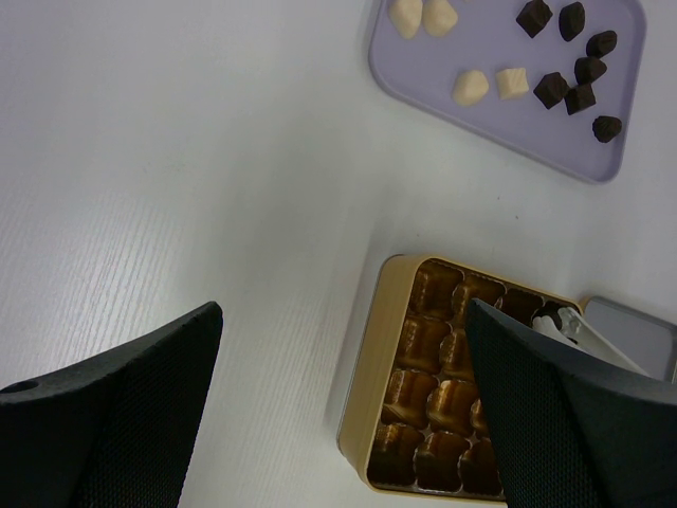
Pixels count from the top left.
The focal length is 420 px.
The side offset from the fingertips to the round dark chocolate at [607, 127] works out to 28.3cm to the right.
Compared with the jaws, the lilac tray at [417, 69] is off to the right.
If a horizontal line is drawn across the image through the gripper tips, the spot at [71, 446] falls below it.
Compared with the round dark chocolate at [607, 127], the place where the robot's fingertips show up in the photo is lower.
